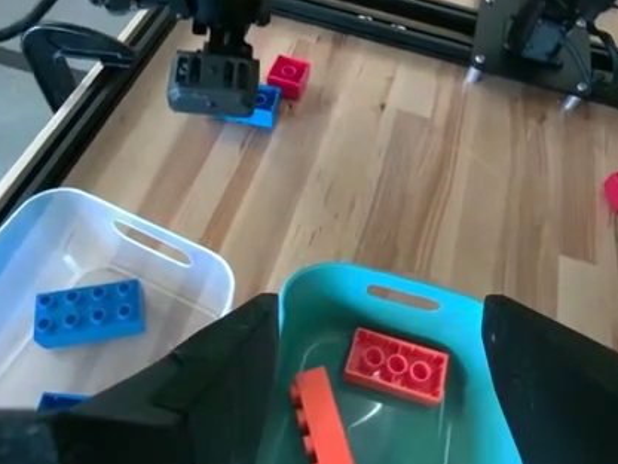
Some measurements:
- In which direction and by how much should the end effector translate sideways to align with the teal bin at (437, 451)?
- right: 4.8 cm
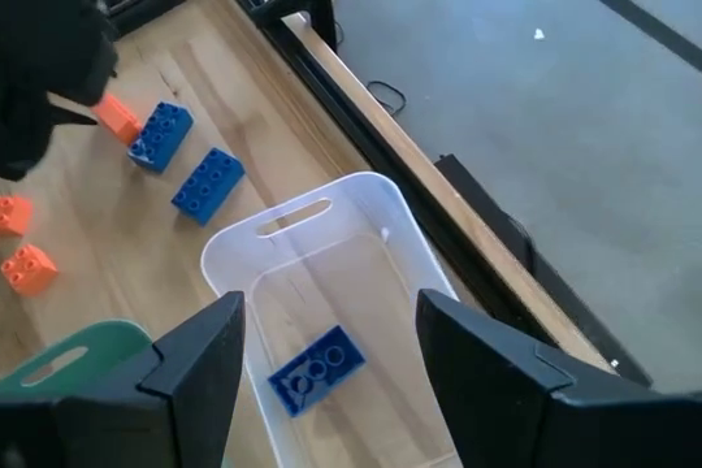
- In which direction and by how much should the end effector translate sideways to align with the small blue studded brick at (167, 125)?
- left: 13.3 cm
